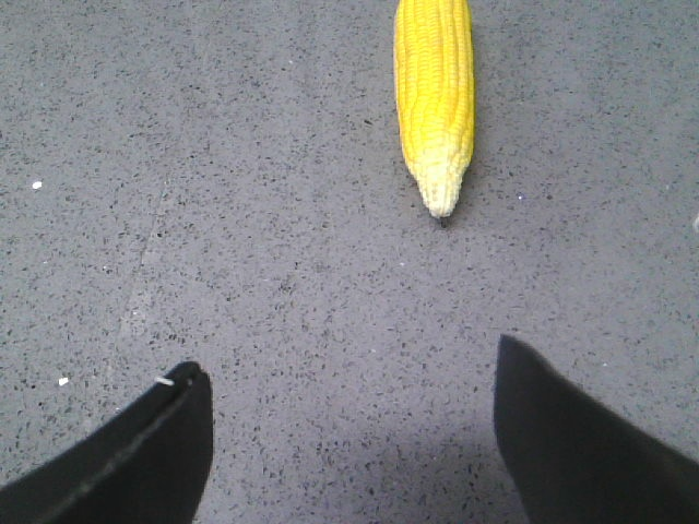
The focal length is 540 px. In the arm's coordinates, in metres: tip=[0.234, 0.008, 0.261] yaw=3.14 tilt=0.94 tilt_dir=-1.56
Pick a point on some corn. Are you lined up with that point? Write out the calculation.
Corn: pixel (433, 51)
Where the gripper would land, going straight down: (368, 505)
Gap right in the picture ≈ 0.050 m
Gap up in the picture ≈ 0.246 m
Picture right, in the arm's axes = (cos(yaw), sin(yaw)) = (cos(3.14), sin(3.14)) = (-1.000, 0.002)
Picture up, in the arm's axes = (-sin(yaw), cos(yaw)) = (-0.002, -1.000)
Move = gap right · picture right + gap up · picture up = 0.050 · (-1.000, 0.002) + 0.246 · (-0.002, -1.000) = (-0.050, -0.246) m
New position = tip + move = (0.234, 0.008) + (-0.050, -0.246) = (0.184, -0.238) m
Length of the move = √((-0.050)² + (-0.246)²) = 0.251 m
Lined up (within 0.02 m)? 0.251 ≥ 0.02, so no
